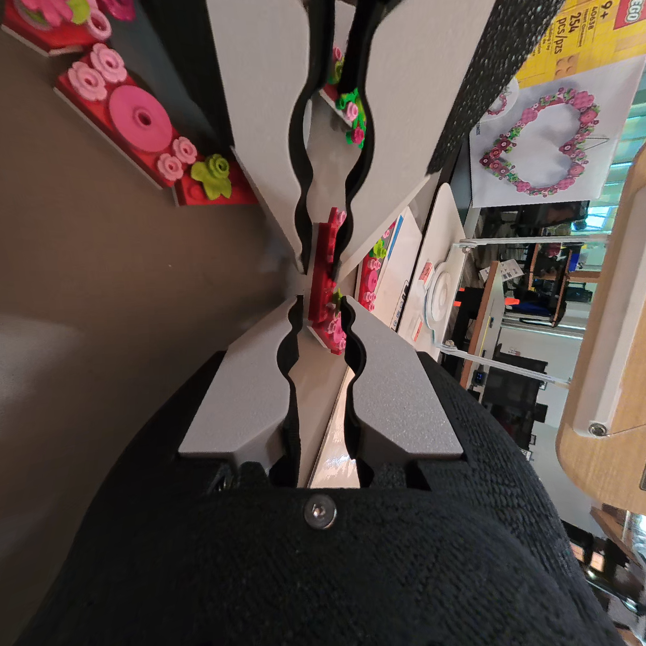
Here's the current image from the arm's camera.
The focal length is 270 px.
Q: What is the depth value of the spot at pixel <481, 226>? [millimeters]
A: 3801
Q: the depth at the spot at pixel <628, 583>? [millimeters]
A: 919
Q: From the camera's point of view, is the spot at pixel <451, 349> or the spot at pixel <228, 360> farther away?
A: spot at pixel <451, 349>
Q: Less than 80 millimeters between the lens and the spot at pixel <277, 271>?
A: No
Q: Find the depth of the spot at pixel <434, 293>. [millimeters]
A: 319
